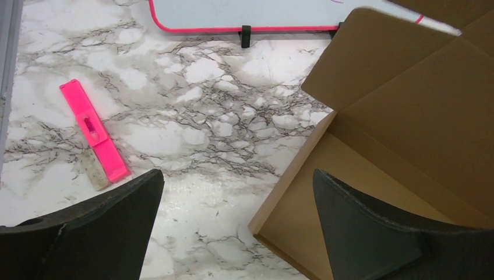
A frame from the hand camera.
Along the gripper's pointing direction, would the box at x=402, y=76 lie beyond a 200 mm advance? Reply YES or NO.
=> NO.
How far is the whiteboard at x=180, y=16 from where the fingertips are? No need to be exact.
=> Roughly 302 mm.
State the lateral offset of the box at x=402, y=76 with respect to the gripper tips. No need to be exact.
=> 123 mm to the right.
